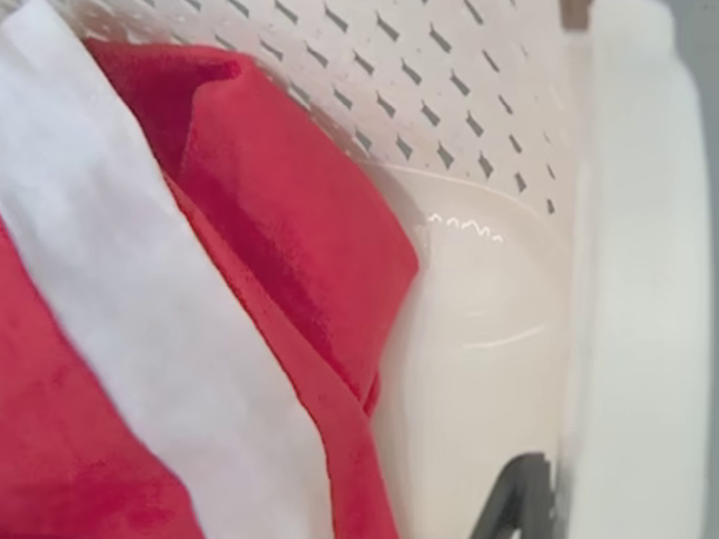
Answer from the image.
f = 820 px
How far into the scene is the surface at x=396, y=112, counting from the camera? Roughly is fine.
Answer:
I'd estimate 8 in.
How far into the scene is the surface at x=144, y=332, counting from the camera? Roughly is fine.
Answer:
I'd estimate 7 in.
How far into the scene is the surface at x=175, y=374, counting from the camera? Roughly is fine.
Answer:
I'd estimate 7 in.
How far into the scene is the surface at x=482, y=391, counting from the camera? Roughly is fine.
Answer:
I'd estimate 8 in.
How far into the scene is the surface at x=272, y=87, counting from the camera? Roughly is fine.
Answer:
I'd estimate 8 in.
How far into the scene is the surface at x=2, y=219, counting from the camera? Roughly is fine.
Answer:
I'd estimate 7 in.
